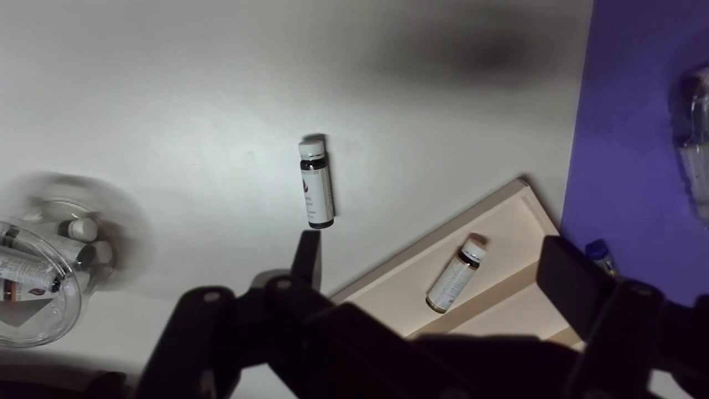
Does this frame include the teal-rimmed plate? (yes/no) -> No
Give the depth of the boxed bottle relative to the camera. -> ~38.6 centimeters
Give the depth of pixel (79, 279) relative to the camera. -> ~33.7 centimeters
